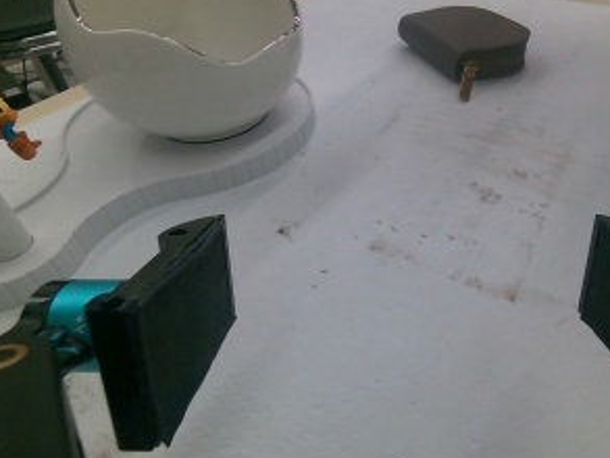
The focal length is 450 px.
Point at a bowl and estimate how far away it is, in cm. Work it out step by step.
Position in the image: (186, 57)
Endpoints: (69, 63), (298, 63)
Size in pixels = 298 - 69 = 229 px
True size ≈ 12.2 cm
Depth = focal length × true size / size in pixels = 450 × 12.2 / 229 = 24.0 cm
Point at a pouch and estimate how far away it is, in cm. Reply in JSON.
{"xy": [465, 38], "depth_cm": 36.9}
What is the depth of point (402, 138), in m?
0.312
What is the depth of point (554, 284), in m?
0.209
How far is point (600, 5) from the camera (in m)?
0.535
